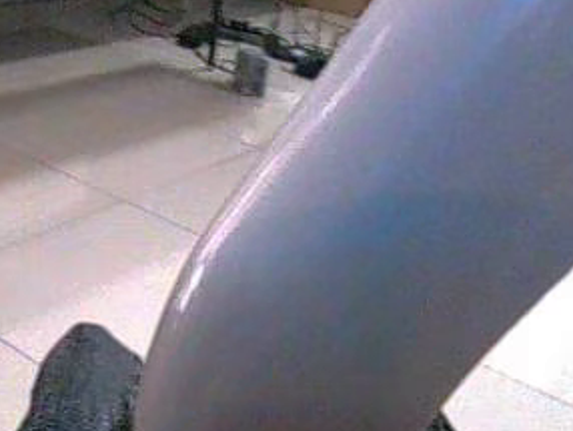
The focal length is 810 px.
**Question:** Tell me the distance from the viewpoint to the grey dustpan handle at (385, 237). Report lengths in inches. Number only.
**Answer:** 2.3

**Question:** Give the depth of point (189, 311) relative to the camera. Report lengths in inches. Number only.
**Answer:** 2.5

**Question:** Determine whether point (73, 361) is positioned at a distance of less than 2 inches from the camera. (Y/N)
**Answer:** N.

